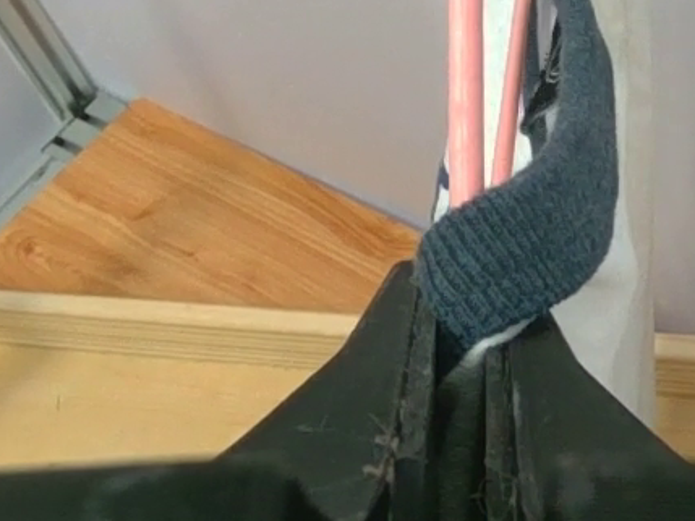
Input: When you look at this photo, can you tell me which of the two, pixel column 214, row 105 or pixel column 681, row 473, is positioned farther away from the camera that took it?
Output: pixel column 214, row 105
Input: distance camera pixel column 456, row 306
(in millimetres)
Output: 115
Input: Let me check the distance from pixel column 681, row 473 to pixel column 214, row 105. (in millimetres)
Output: 774
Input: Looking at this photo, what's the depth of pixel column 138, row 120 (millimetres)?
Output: 860
